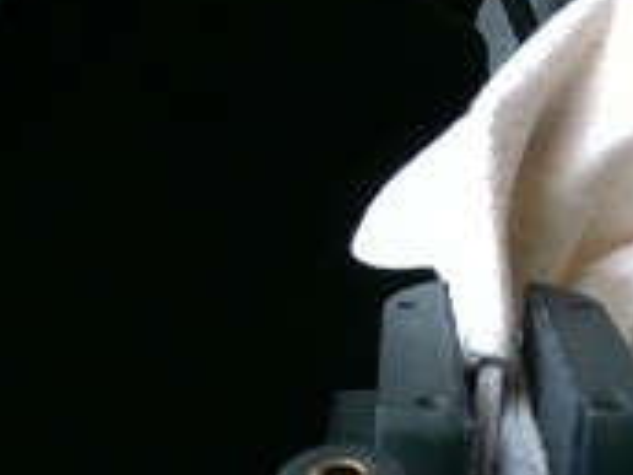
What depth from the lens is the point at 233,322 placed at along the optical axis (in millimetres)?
1317

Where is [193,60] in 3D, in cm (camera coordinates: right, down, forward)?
(-18.7, -27.5, 131.5)

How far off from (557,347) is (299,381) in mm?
1303

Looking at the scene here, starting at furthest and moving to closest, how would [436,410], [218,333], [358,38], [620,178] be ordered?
[358,38]
[218,333]
[620,178]
[436,410]

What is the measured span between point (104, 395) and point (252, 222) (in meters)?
0.359

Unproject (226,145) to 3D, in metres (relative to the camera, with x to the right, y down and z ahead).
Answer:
(-0.140, -0.146, 1.335)

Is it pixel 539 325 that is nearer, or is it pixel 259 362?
pixel 539 325

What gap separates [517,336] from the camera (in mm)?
96

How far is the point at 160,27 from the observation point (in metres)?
1.288

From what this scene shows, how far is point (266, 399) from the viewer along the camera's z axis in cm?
133.0

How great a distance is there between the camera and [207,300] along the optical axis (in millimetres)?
1295

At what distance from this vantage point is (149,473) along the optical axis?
1.222m

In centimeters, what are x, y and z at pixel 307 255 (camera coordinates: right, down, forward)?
(-1.1, 3.4, 139.9)

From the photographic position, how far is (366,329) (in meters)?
1.448

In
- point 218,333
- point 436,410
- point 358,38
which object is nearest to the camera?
point 436,410

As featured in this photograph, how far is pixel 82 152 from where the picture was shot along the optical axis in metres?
1.208

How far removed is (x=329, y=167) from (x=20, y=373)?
0.609 m

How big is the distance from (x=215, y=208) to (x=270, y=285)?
0.516 ft

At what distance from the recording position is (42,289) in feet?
3.825

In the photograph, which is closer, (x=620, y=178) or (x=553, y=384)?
(x=553, y=384)

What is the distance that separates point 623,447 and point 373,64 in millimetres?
1479

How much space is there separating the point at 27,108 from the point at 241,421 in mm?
563
